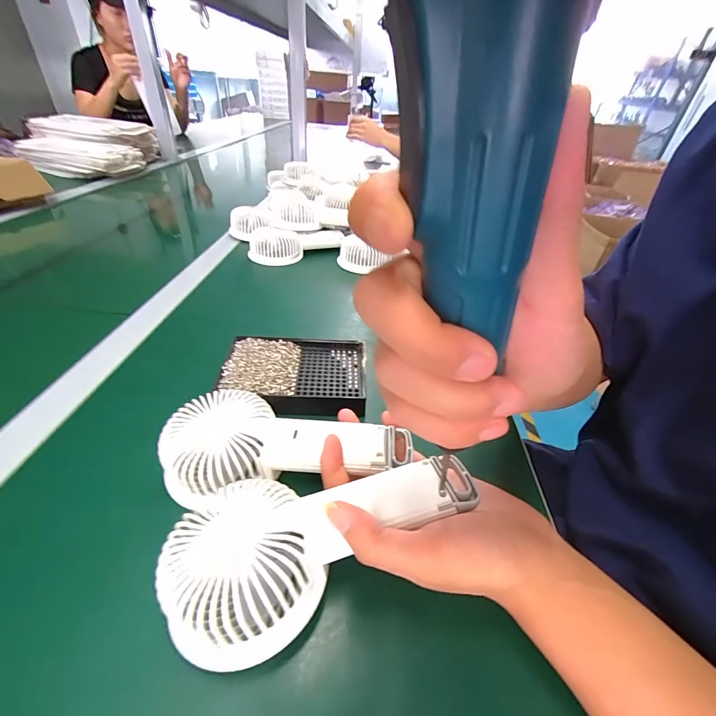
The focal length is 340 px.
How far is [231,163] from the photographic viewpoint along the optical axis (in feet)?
5.013

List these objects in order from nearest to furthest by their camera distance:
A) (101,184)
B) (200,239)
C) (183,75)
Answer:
1. (101,184)
2. (183,75)
3. (200,239)

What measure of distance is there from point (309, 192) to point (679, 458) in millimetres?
711

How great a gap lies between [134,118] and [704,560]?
6.555 feet

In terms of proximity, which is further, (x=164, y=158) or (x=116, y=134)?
(x=164, y=158)

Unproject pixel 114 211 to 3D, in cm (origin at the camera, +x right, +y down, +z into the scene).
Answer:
(-63.0, -38.1, 89.1)

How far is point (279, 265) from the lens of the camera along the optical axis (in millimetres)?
563

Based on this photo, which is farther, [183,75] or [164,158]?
[183,75]

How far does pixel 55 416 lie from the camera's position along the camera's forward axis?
0.320 m

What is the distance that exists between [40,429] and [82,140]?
3.395ft

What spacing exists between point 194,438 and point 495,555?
20.4 centimetres

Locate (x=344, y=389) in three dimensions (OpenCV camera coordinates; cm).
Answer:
(-1.3, 3.0, 32.8)

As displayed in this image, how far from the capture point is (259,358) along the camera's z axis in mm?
340

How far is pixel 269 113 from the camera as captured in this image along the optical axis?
87.32 inches

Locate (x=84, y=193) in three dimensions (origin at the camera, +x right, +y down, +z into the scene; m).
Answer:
(-0.635, -0.382, 0.797)

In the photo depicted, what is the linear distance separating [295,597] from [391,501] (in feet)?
0.231

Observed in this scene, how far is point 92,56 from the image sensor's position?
3.935ft

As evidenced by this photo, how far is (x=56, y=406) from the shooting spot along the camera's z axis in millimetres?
321

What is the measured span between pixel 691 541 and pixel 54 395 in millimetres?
522

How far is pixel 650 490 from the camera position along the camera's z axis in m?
0.258

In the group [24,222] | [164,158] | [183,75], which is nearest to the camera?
[24,222]

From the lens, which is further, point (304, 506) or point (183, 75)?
point (183, 75)

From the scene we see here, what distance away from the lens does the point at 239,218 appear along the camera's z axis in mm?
638
